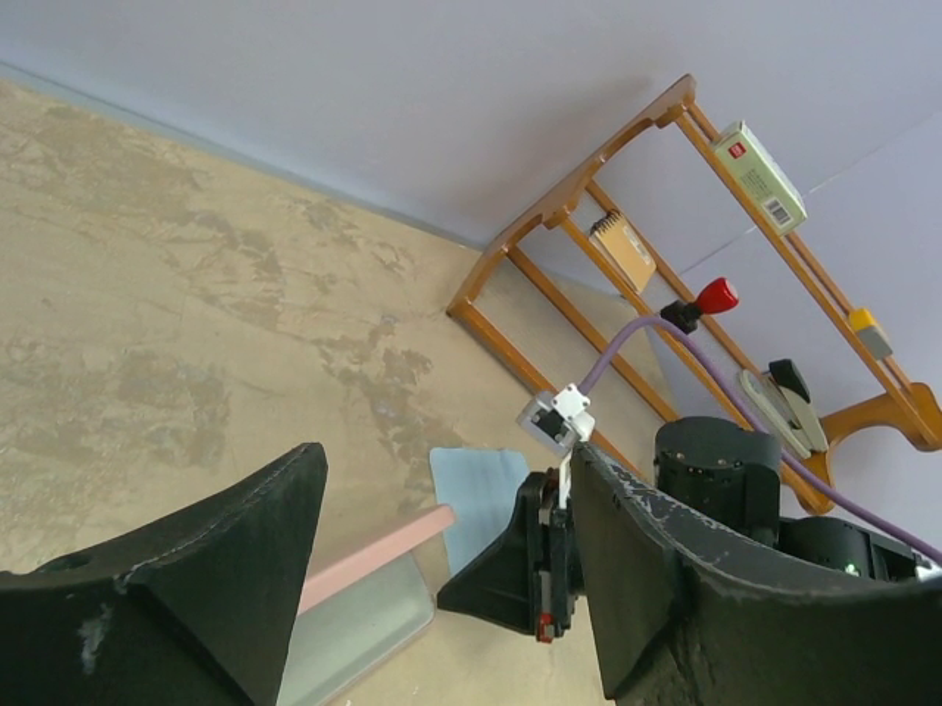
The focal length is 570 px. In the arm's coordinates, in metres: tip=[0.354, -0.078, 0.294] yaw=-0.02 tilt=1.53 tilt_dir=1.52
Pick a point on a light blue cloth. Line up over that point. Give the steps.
Light blue cloth: pixel (476, 481)
Going straight down, the gripper lands at: (140, 653)
Error right in the picture ≈ 0.239 m
Error up in the picture ≈ 0.182 m
Picture right, in the arm's axes = (cos(yaw), sin(yaw)) = (cos(-0.02), sin(-0.02)) = (1.000, -0.020)
Picture up, in the arm's axes = (-sin(yaw), cos(yaw)) = (0.020, 1.000)
Move = error right × picture right + error up × picture up = 0.239 × (1.000, -0.020) + 0.182 × (0.020, 1.000) = (0.243, 0.177) m
New position = tip + move = (0.354, -0.078) + (0.243, 0.177) = (0.597, 0.099) m
Length of the move = √(0.243² + 0.177²) = 0.301 m
Lined up already (within 0.02 m)? 0.301 ≥ 0.02, so no
